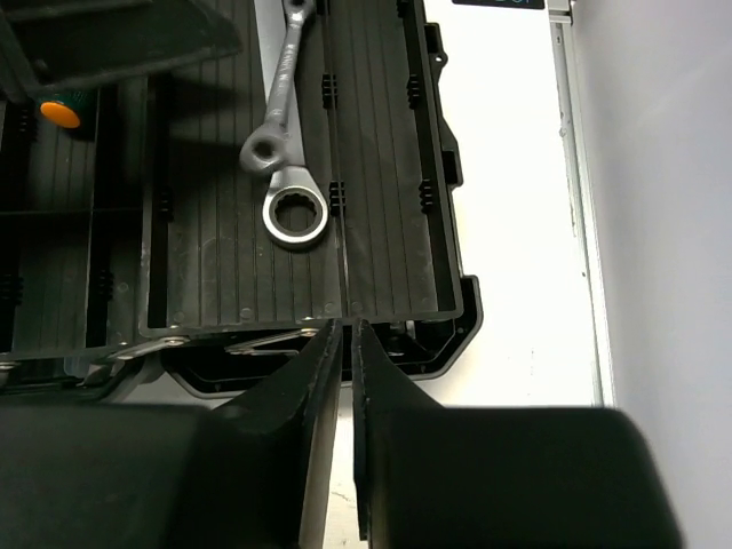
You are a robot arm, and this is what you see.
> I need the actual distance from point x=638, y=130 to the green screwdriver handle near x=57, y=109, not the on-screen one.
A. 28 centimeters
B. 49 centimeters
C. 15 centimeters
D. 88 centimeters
B
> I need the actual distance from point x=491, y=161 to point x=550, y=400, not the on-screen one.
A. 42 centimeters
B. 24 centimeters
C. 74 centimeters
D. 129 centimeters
B
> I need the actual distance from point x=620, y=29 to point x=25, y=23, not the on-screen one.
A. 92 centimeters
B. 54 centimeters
B
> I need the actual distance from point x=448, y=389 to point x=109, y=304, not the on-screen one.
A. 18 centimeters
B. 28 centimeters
B
